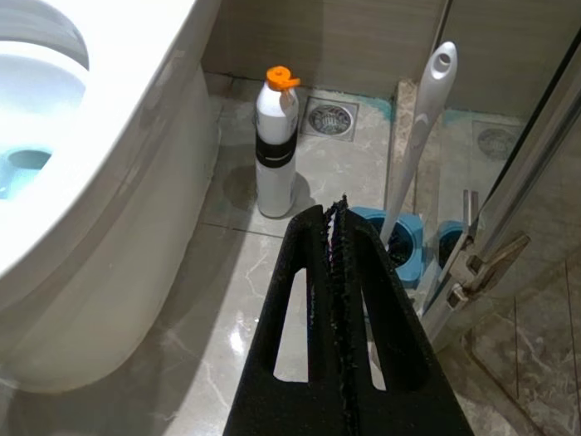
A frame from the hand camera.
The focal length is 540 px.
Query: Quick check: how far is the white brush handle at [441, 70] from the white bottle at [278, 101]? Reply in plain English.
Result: It's about 30 cm.
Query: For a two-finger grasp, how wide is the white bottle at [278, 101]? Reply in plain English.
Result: Looks like 6 cm.
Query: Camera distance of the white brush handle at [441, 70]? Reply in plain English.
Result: Depth: 44 cm.
